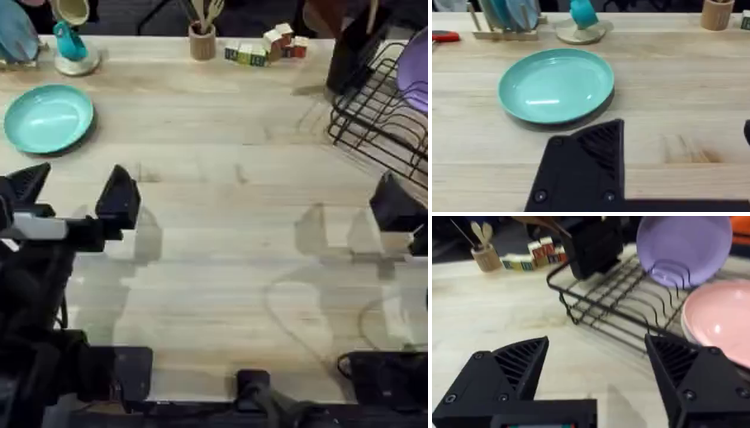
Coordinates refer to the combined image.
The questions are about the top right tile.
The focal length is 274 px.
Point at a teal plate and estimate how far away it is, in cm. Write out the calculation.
Position in the image: (556, 85)
Edges: (497, 88), (614, 88)
Apparent size = 614 − 497 = 117 px
Real size ≈ 17.6 cm
Distance = focal length × real size ÷ apparent size = 274 × 17.6 ÷ 117 = 41.2 cm
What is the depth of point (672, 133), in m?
0.383
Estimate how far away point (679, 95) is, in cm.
43.8
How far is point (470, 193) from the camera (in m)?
0.319
